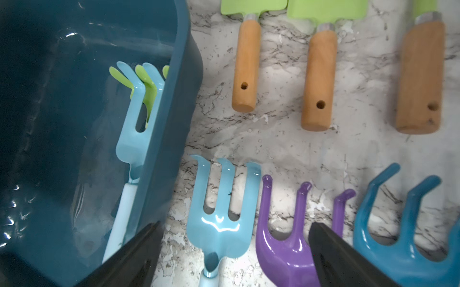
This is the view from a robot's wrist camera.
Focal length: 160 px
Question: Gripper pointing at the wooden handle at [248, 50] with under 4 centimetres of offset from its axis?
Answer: Nope

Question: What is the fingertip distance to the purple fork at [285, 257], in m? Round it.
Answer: approx 0.08 metres

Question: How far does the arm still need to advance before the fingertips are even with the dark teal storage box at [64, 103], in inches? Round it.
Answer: The dark teal storage box at [64, 103] is 6 inches ahead.

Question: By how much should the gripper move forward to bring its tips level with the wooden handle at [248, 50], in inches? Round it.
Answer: That'd be 4 inches.

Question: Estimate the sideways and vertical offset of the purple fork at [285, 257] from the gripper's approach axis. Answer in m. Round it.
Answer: To center the purple fork at [285, 257] on the tool axis, the gripper moves 0.05 metres right and 0.06 metres down.

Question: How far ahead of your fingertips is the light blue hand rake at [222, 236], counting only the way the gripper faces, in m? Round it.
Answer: 0.04 metres in the pointing direction.

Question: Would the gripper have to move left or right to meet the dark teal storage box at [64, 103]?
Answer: Left for the dark teal storage box at [64, 103].

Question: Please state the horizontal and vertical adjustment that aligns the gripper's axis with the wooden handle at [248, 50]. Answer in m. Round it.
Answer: Aligning the claw with the wooden handle at [248, 50] in gripper coordinates takes 0.01 metres right and 0.09 metres up.

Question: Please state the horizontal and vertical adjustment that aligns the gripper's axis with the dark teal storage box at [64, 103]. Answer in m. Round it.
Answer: Aligning the claw with the dark teal storage box at [64, 103] in the tool frame takes 0.22 metres left and 0.04 metres up.

